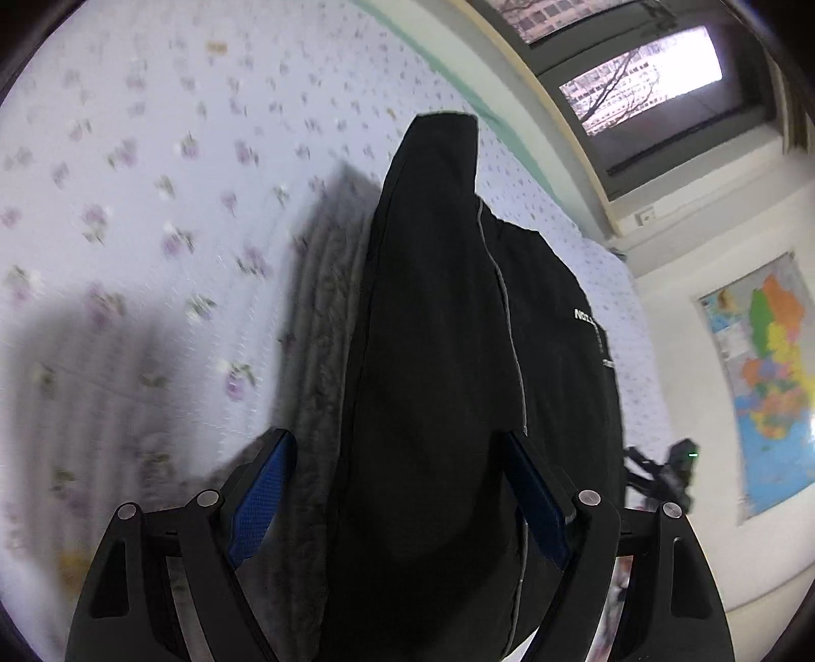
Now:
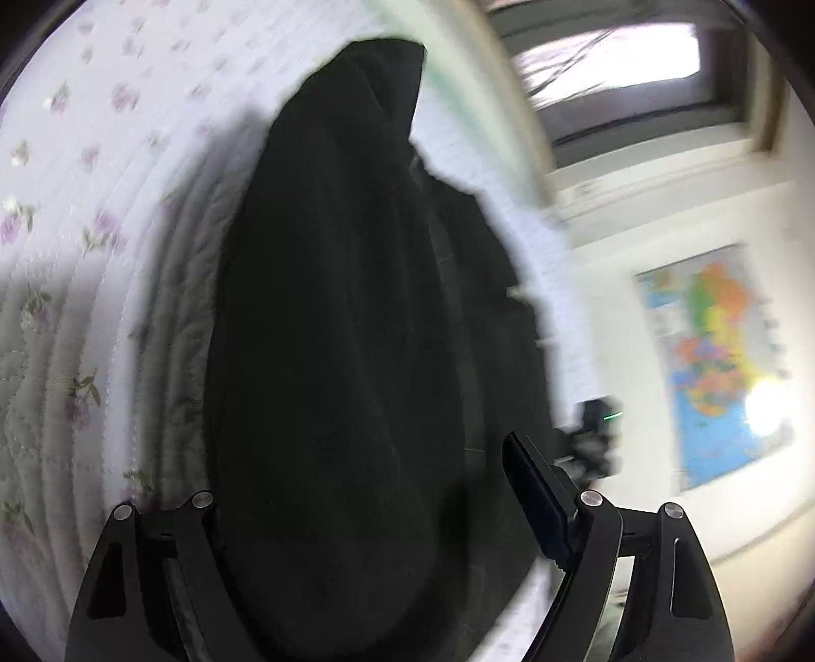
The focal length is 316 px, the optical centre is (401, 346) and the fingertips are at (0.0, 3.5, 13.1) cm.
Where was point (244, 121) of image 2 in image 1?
[343, 176]
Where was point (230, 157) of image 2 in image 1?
[337, 208]
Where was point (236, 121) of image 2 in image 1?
[337, 178]
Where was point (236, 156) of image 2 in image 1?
[342, 207]
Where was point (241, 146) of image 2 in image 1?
[344, 198]
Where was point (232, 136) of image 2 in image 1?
[336, 190]
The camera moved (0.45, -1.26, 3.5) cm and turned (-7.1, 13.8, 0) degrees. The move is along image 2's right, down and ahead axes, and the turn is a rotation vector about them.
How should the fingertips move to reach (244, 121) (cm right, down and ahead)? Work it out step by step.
Match in image 1: (343, 176)
Lens distortion: too large to triangulate
Depth ≈ 11.9 cm
Right of the camera ≈ -8.2 cm
Down from the camera ≈ -11.9 cm
From the fingertips = (right, down, depth) − fingertips = (-8.2, -11.9, 11.9) − (0.0, 3.5, 13.1) = (-8.2, -15.4, -1.2) cm
If I closed now, would that point be between the fingertips? no
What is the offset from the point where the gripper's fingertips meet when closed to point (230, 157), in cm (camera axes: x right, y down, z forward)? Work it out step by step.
Match in image 1: (337, 208)
Lens distortion: too large to triangulate
Depth ≈ 11.3 cm
Right of the camera ≈ -8.1 cm
Down from the camera ≈ -9.0 cm
From the fingertips = (right, down, depth) − fingertips = (-8.1, -9.0, 11.3) − (0.0, 3.5, 13.1) = (-8.1, -12.5, -1.8) cm
If I closed now, would that point be between the fingertips? no
